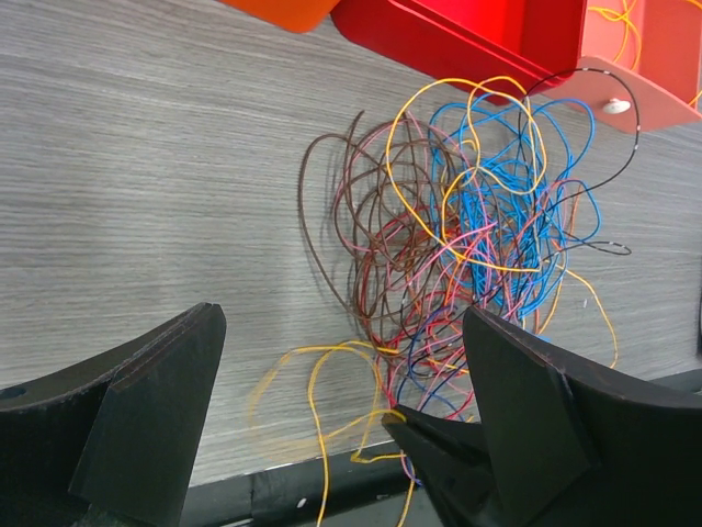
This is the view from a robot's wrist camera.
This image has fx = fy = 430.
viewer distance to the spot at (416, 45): 0.289 m
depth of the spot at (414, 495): 0.334 m
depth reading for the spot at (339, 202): 0.294 m
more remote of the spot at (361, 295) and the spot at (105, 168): the spot at (361, 295)
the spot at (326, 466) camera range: 0.295 m
